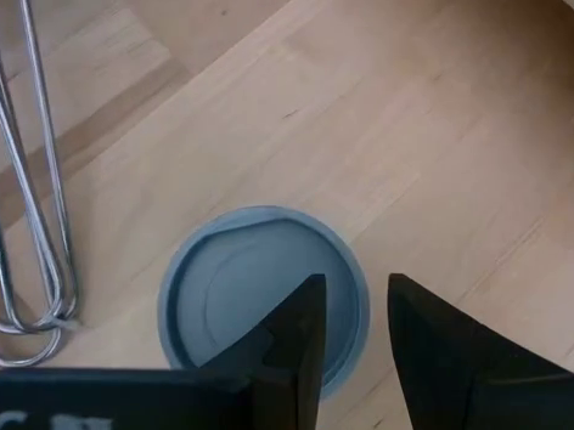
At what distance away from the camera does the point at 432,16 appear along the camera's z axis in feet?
0.564

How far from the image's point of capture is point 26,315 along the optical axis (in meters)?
0.145

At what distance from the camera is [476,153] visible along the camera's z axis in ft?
0.535

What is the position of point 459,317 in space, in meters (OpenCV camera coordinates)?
(0.034, 0.020, 0.075)

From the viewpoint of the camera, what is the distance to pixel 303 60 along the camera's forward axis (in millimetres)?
166

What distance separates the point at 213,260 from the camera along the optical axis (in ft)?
0.444

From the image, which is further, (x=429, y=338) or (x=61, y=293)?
(x=61, y=293)

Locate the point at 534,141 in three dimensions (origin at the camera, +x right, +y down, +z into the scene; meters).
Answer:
(0.109, -0.032, 0.165)

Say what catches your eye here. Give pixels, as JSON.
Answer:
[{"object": "low round blue-topped tin", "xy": [252, 289]}]

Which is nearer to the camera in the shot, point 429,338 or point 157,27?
point 429,338

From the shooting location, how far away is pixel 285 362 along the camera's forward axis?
2.37 inches

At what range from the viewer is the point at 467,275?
6.07 inches

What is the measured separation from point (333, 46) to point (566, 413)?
159 millimetres

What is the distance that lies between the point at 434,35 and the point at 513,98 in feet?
0.148

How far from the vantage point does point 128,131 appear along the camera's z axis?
0.159 meters

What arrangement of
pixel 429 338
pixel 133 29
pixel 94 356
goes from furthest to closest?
pixel 133 29 > pixel 94 356 > pixel 429 338

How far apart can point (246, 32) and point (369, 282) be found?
0.115 m

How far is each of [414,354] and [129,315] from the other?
10.7 centimetres
